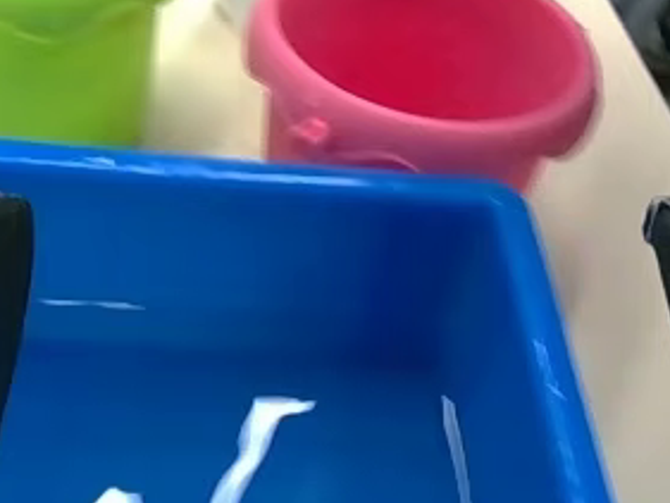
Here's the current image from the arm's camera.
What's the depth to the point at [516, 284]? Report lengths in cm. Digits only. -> 23.1
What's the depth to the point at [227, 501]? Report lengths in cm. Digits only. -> 24.1
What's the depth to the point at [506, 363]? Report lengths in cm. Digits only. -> 23.0
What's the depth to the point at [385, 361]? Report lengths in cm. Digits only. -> 27.9
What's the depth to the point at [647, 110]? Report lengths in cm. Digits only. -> 41.3
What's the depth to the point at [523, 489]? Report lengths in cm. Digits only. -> 21.2
